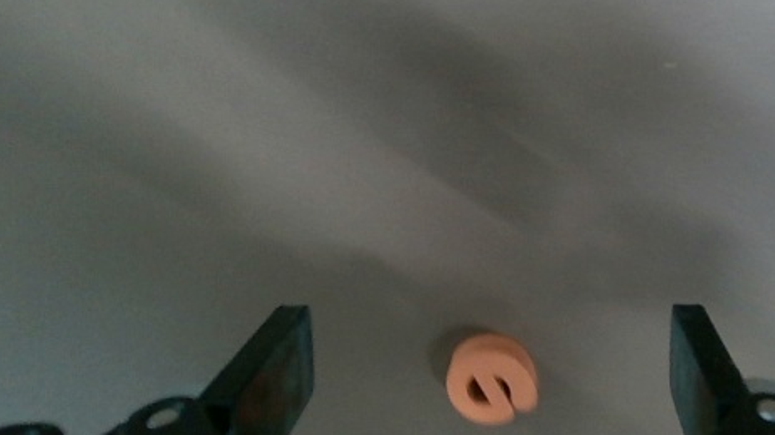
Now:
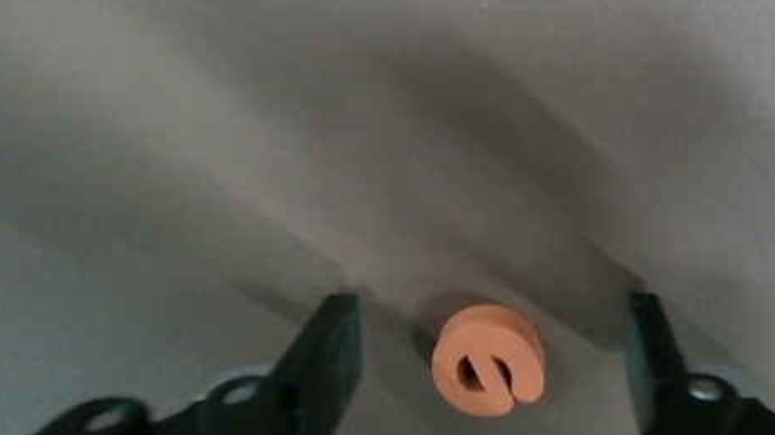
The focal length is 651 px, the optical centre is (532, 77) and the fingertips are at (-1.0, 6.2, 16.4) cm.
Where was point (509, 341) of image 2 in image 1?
[507, 363]
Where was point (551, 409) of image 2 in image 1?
[547, 415]
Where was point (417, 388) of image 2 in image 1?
[435, 402]
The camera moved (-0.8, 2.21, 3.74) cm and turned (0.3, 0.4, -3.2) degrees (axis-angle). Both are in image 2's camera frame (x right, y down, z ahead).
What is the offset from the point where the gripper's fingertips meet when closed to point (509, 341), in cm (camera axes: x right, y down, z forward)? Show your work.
Same point in image 1: (507, 363)
Lens distortion: small
With the camera's turn undone = (507, 363) rotated by (-0.3, -0.4, 3.2) degrees = (486, 365)
Shift in y = 365 − 341 = 24 px
Pixels from centre = 365 − 77 = 288 px
Depth = (focal length × move down − pixels from centre × move ahead) ÷ shift = (651 × 2.21 − 288 × 3.74) ÷ 24 = (1438.71 − 1077.12) ÷ 24 = 361.59 ÷ 24 = 15.1 cm
Right of the camera = (x − centre x) × depth ÷ focal length = (509 − 532) × 15.1 ÷ 651 = -0.5 cm
Down from the camera = (y − centre y) × depth ÷ focal length = (341 − 77) × 15.1 ÷ 651 = 6.1 cm
Offset = (right, down, depth) − fingertips = (-0.5, 6.1, 15.1) − (-1.0, 6.2, 16.4) = (0.5, -0.1, -1.3) cm
Between the fingers? yes
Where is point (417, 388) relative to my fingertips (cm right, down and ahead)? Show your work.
Same point in image 1: (435, 402)
Lens distortion: small, but the shift is too small to rely on once the turn is undone
Depth by eye ≈ 16.0 cm
Right of the camera = (x − centre x) × depth ÷ focal length = (417 − 532) × 16.0 ÷ 651 = -2.8 cm
Down from the camera = (y − centre y) × depth ÷ focal length = (388 − 77) × 16.0 ÷ 651 = 7.6 cm
Offset = (right, down, depth) − fingertips = (-2.8, 7.6, 16.0) − (-1.0, 6.2, 16.4) = (-1.8, 1.4, -0.4) cm
Between the fingers? maybe
